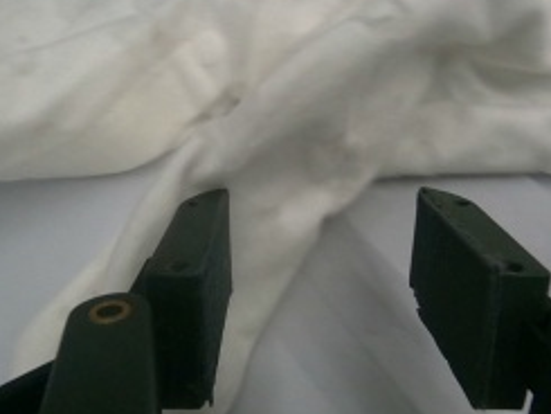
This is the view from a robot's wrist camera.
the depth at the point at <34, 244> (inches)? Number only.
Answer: 5
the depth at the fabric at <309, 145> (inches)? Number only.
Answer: 4
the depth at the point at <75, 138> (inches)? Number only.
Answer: 4
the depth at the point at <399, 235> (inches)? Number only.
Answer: 4
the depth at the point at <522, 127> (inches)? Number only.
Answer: 5
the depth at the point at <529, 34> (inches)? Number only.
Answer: 5
